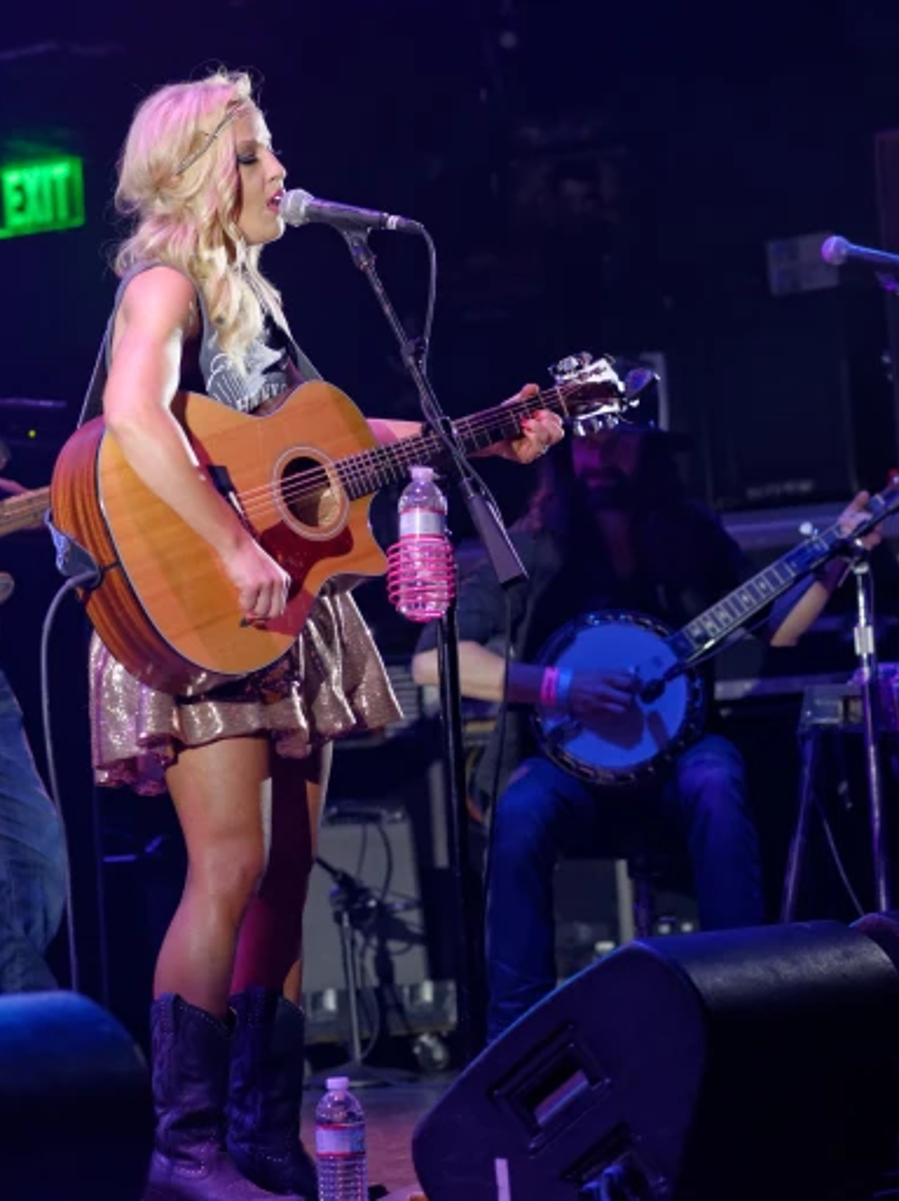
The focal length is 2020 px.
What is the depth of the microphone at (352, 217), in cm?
346.9
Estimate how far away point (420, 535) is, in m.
3.338
